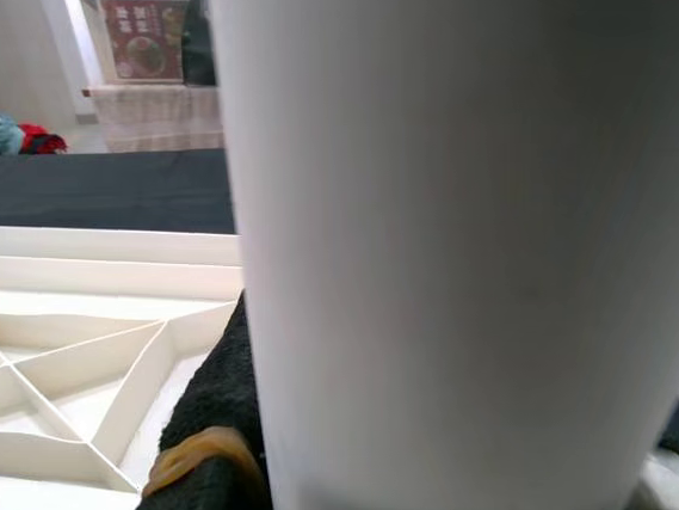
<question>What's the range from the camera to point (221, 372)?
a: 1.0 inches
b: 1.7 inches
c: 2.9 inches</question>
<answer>c</answer>
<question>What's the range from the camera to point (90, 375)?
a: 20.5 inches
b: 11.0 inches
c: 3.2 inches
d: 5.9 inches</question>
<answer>b</answer>
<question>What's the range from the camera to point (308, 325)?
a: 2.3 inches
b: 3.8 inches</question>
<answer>a</answer>
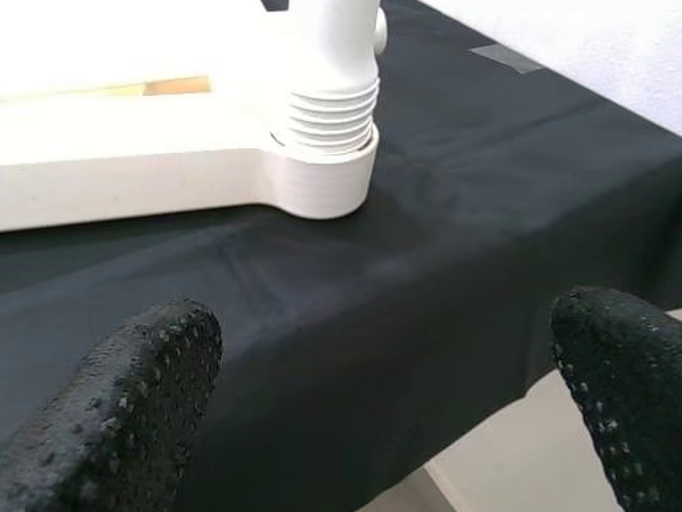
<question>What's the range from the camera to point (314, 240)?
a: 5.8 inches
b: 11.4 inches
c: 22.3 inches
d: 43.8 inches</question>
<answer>b</answer>
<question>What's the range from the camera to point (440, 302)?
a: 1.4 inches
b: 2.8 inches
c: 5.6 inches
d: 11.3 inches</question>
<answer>d</answer>
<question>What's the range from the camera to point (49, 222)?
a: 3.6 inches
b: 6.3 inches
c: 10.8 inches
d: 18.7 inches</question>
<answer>c</answer>
